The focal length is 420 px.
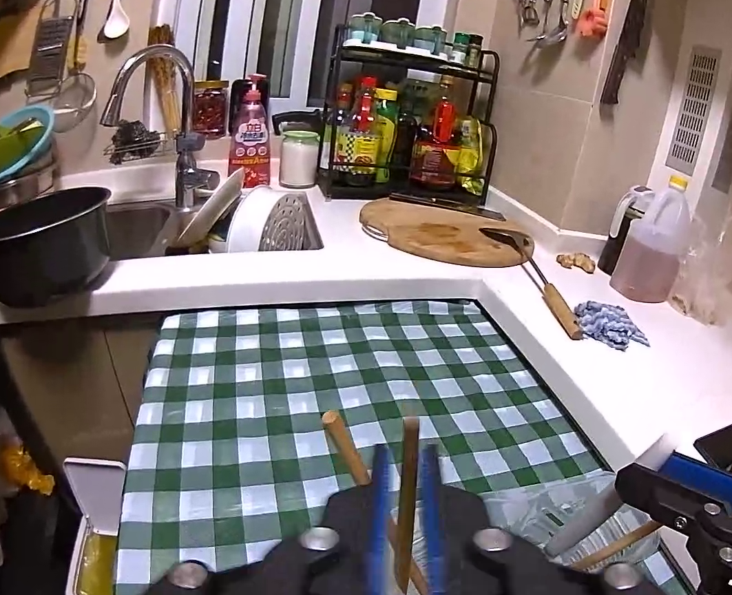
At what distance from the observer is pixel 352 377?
0.494 m

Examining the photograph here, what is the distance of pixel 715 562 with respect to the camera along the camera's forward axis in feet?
0.249

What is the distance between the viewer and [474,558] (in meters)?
0.066

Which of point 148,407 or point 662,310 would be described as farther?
point 662,310

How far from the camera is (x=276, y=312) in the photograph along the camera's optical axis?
1.975ft

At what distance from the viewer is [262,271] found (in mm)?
608

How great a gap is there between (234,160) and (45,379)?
0.648m

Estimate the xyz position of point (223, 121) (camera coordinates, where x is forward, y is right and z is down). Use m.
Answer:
(0.984, -0.370, -0.458)

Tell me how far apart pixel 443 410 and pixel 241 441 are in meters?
0.224

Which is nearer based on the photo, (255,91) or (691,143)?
(691,143)

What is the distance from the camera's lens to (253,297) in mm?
591

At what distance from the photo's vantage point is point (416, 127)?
3.251 ft

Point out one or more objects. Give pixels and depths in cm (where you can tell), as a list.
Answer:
- green checked table (295, 399): 45.5 cm
- wooden chopstick (408, 495)

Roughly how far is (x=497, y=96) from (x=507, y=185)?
0.255m

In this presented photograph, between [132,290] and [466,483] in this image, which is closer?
[466,483]

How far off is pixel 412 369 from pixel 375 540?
45.3cm

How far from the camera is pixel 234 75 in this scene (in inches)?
39.95

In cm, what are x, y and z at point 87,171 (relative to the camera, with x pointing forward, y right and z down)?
(92.5, -75.1, -36.0)
